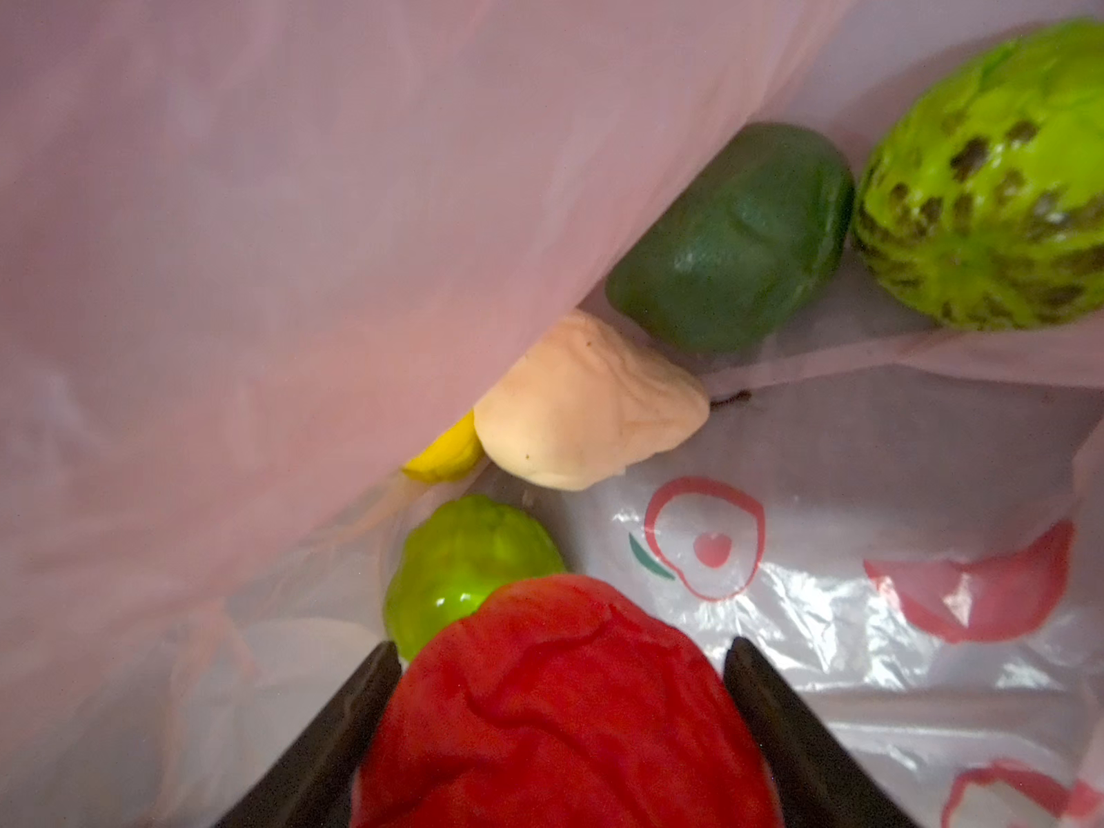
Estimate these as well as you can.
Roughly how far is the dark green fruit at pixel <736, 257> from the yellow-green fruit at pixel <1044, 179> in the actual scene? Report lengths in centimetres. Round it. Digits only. 7
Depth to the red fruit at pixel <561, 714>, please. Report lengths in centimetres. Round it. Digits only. 7
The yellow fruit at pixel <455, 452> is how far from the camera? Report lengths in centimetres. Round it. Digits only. 20
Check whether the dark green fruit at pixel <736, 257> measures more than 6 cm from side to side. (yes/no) no
